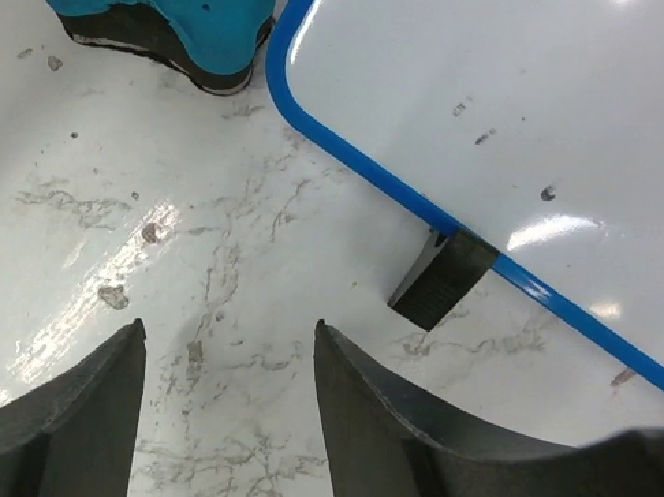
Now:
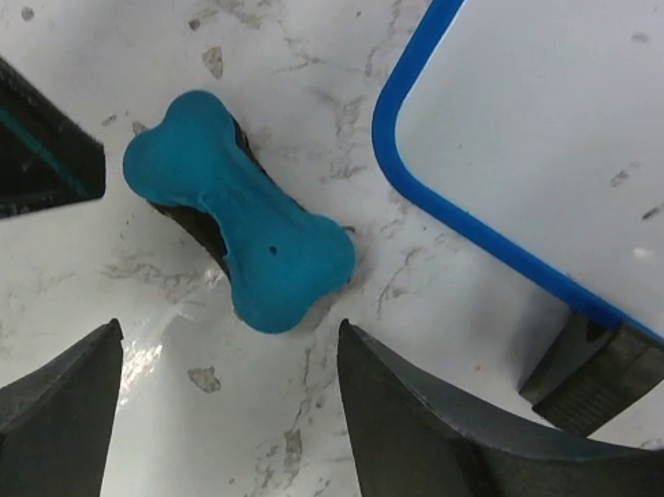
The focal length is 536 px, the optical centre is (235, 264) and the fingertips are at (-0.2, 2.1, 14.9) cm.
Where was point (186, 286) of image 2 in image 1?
[98, 211]
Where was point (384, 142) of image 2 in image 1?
[277, 82]
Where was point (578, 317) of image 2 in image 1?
[434, 233]
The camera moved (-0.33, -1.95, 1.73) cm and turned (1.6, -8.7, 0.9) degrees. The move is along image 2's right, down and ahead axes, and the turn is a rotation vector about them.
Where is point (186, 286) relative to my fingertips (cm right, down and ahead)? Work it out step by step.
Match in image 1: (98, 211)
Lens distortion: small
With the camera's turn undone = (98, 211) rotated by (-1.6, 8.7, -0.9) degrees = (182, 229)
Disparity in y = 229 - 286 = -57 px
Pixels from centre = 229 - 264 = -35 px
Depth = (focal length × move down - pixels from centre × move ahead) / disparity = (536 × (-1.95) - (-35) × 1.73) / (-57) = (-1045.2 - (-60.55)) / (-57) = -984.65 / (-57) = 17.3 cm
Right of the camera = (x - centre x) × depth / focal length = (186 - 235) × 17.3 / 536 = -1.6 cm
Down from the camera = (y - centre y) × depth / focal length = (286 - 264) × 17.3 / 536 = 0.7 cm
Offset = (right, down, depth) - fingertips = (-1.6, 0.7, 17.3) - (-0.2, 2.1, 14.9) = (-1.4, -1.4, 2.4) cm
Would the fingertips close on that exact spot? no
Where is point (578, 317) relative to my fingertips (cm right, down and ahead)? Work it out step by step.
Match in image 1: (434, 233)
Lens distortion: small
With the camera's turn undone = (434, 233) rotated by (-1.6, 8.7, -0.9) degrees = (532, 242)
Disparity in y = 242 - 317 = -75 px
Pixels from centre = 242 - 264 = -22 px
Depth = (focal length × move down - pixels from centre × move ahead) / disparity = (536 × (-1.95) - (-22) × 1.73) / (-75) = (-1045.2 - (-38.06)) / (-75) = -1007.14 / (-75) = 13.4 cm
Right of the camera ≈ 8.7 cm
Down from the camera ≈ 1.3 cm
Offset = (right, down, depth) - fingertips = (8.7, 1.3, 13.4) - (-0.2, 2.1, 14.9) = (8.9, -0.8, -1.5) cm
Would the fingertips close on that exact spot? no
